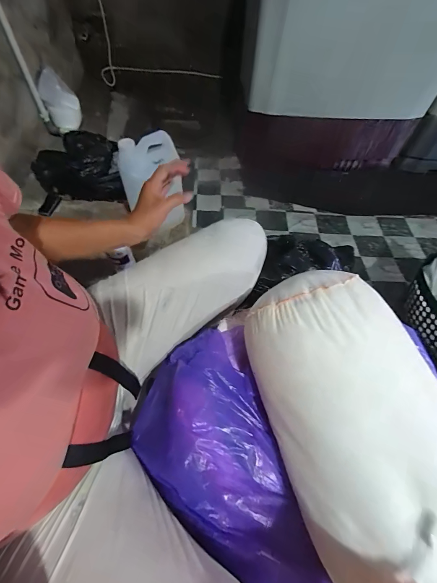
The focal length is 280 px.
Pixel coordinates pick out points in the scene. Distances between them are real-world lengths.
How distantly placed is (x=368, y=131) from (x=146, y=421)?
6.451ft

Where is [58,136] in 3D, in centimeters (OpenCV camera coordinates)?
(-86.6, -83.4, 148.7)

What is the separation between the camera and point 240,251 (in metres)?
0.512

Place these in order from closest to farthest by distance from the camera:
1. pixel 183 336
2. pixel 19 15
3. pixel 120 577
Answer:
pixel 120 577, pixel 183 336, pixel 19 15

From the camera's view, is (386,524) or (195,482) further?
(195,482)

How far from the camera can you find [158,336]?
1.782 ft

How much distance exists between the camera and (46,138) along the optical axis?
4.809 feet

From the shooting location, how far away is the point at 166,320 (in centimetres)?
54.7

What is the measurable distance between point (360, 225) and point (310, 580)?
1.465 meters

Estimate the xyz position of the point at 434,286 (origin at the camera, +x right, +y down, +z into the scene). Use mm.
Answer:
(666, -16, 849)

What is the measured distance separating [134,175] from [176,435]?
0.705 meters

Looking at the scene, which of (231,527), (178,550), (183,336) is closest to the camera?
(178,550)

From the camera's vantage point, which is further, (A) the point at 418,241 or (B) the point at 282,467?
(A) the point at 418,241

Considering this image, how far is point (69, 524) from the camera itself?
33.3 centimetres

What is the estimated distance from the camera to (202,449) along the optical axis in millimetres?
407

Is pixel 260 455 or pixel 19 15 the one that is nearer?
pixel 260 455

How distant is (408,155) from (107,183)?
5.760 feet

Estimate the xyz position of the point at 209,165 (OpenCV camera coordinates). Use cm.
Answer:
(-5.2, -76.6, 166.8)

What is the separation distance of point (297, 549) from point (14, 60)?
5.994 feet

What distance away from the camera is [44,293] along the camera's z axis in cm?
28.0

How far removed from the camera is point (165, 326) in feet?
1.791

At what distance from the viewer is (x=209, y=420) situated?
426 mm

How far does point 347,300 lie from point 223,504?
1.073 ft
